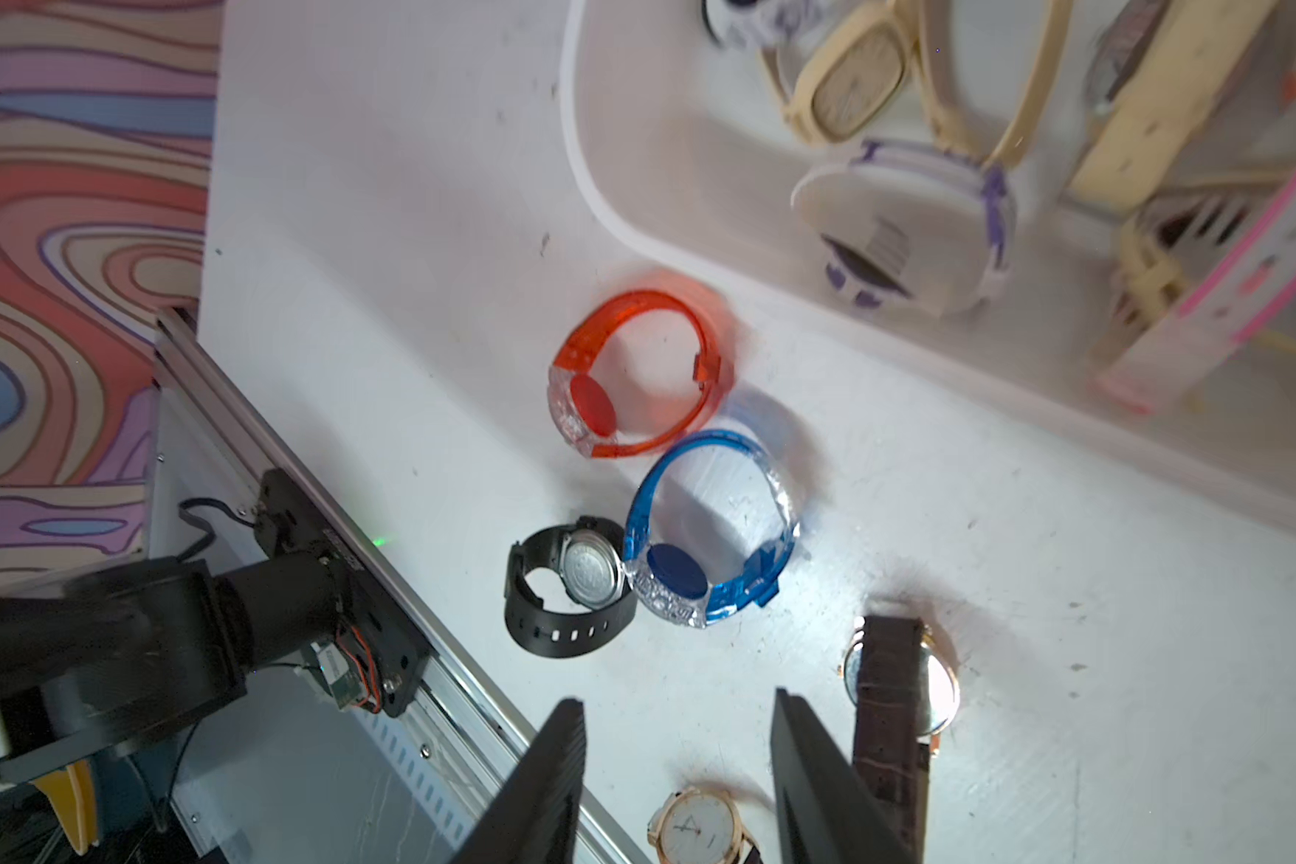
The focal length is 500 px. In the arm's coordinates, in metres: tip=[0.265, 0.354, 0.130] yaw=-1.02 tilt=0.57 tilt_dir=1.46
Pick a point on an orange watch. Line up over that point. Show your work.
Orange watch: pixel (582, 410)
Where the gripper would land: (822, 540)
Error right in the picture ≈ -0.096 m
Error up in the picture ≈ 0.047 m
Picture right, in the arm's axes = (cos(yaw), sin(yaw)) = (cos(-1.02), sin(-1.02)) = (0.523, -0.852)
Picture up, in the arm's axes = (-sin(yaw), cos(yaw)) = (0.852, 0.523)
Move = error right · picture right + error up · picture up = -0.096 · (0.523, -0.852) + 0.047 · (0.852, 0.523) = (-0.010, 0.106) m
New position = tip + move = (0.265, 0.354) + (-0.010, 0.106) = (0.255, 0.460) m
Length of the move = √((-0.010)² + 0.106²) = 0.106 m
Lined up before moving (within 0.02 m)? 0.106 ≥ 0.02, so no
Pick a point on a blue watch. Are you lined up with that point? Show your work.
Blue watch: pixel (666, 573)
Where the gripper would land: (822, 540)
Error right in the picture ≈ -0.057 m
Error up in the picture ≈ -0.014 m
Picture right, in the arm's axes = (cos(yaw), sin(yaw)) = (cos(-1.02), sin(-1.02)) = (0.523, -0.852)
Picture up, in the arm's axes = (-sin(yaw), cos(yaw)) = (0.852, 0.523)
Move = error right · picture right + error up · picture up = -0.057 · (0.523, -0.852) + (-0.014) · (0.852, 0.523) = (-0.042, 0.041) m
New position = tip + move = (0.265, 0.354) + (-0.042, 0.041) = (0.223, 0.395) m
Length of the move = √((-0.042)² + 0.041²) = 0.059 m
Lined up (within 0.02 m)? 0.059 ≥ 0.02, so no
